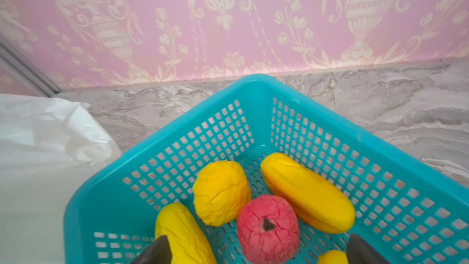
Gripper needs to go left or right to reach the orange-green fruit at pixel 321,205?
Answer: Pretty sure it's right.
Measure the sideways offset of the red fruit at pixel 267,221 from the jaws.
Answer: My estimate is 1.2 centimetres right.
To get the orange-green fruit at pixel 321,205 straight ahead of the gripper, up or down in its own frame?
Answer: Go down.
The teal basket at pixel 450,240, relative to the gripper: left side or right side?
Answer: right
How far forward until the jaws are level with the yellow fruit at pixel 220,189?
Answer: Something like 11.7 centimetres.
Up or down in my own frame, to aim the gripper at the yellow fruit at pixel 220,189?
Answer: It's down in the gripper's frame.
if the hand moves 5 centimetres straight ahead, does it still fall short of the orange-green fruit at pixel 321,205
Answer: Yes
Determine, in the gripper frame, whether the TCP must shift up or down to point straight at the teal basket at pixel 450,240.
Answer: The gripper should go down.
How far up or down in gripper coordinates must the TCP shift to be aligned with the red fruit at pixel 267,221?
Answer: It's 7.3 centimetres down in the gripper's frame.
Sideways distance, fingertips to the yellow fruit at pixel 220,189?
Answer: My estimate is 4.3 centimetres left.
